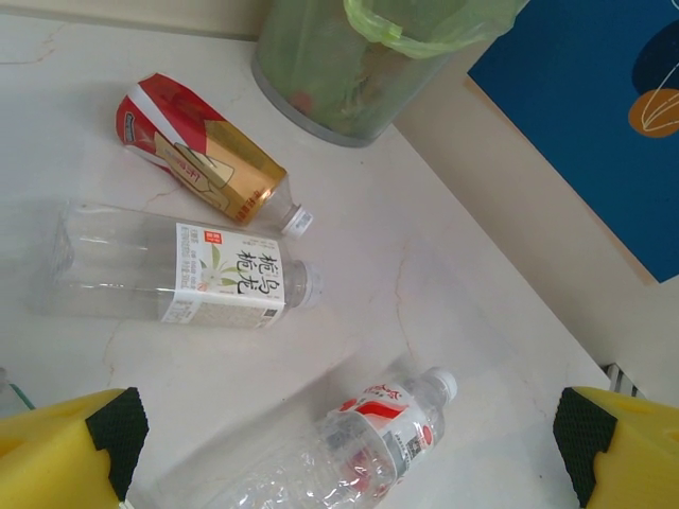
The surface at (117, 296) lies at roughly 26.2 centimeters from the camera.
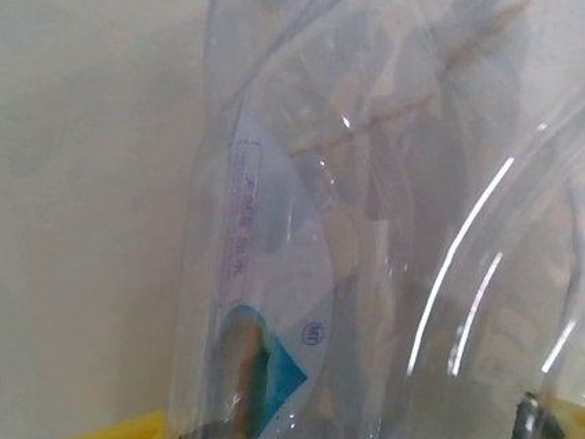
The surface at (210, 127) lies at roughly 9.2 centimeters from the camera.
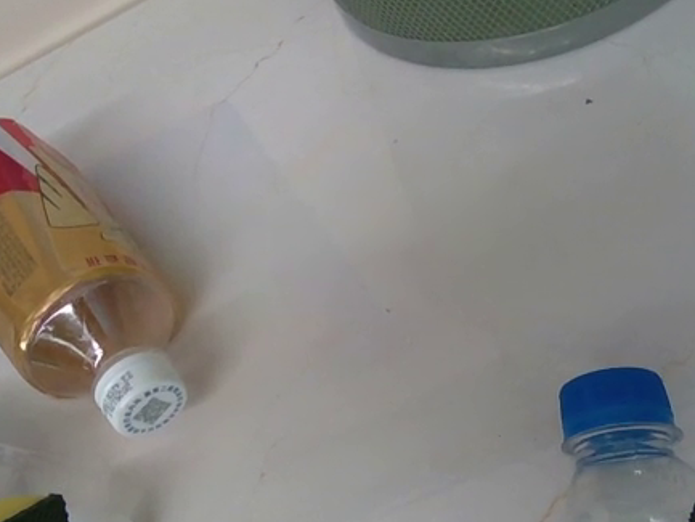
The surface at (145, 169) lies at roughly 35.5 centimeters from the camera.
